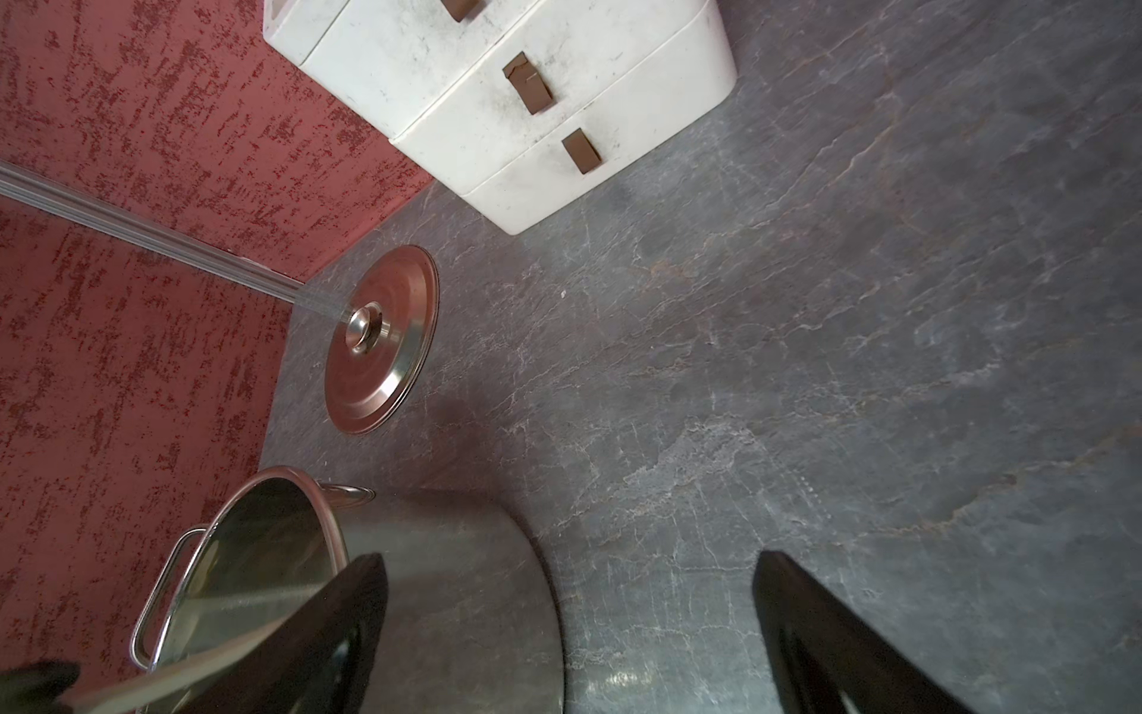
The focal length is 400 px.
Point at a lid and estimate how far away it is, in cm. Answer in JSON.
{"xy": [378, 348], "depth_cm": 54.0}
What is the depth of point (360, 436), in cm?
53.4
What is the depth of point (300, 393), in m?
0.677
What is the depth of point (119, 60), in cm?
46.9
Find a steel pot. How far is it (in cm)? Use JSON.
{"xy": [470, 650], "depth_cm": 22.3}
